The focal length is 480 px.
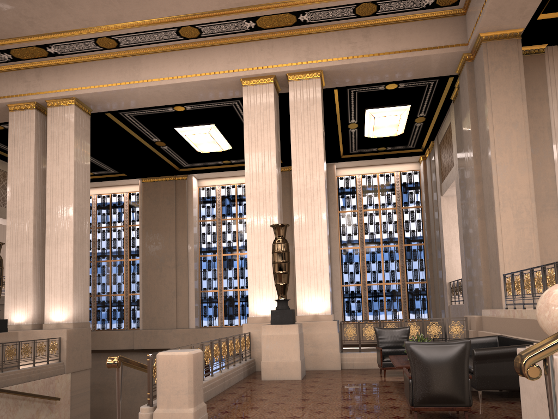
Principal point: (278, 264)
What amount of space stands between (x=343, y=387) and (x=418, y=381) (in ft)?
8.56

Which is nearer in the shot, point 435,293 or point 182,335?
point 435,293

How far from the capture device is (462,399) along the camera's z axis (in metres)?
4.79

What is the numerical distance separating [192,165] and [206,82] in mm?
6582

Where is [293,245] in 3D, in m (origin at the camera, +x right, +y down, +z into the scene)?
(0.53, -0.69, 16.96)

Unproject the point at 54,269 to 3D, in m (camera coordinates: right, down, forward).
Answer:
(-5.15, 0.10, 11.00)

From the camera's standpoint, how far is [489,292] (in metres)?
9.45

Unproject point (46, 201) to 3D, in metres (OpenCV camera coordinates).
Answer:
(-5.42, -1.47, 11.19)

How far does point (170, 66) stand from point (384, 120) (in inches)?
230

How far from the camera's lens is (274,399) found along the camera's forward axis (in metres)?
6.52

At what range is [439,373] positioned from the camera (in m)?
4.78

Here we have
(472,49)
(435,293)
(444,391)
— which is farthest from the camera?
(435,293)

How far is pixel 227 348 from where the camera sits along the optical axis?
318 inches

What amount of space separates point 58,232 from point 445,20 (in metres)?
9.62

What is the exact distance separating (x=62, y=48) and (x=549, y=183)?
35.4 ft

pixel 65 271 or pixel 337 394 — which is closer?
pixel 337 394

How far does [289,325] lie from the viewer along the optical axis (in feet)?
27.6

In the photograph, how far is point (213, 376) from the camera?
7.16m

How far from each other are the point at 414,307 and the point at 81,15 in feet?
42.6

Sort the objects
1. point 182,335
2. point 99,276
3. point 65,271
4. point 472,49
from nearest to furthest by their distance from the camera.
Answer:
point 472,49
point 65,271
point 182,335
point 99,276

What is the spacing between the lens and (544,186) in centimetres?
947

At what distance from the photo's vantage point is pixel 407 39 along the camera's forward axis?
1000 cm

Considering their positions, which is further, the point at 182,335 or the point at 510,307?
the point at 182,335
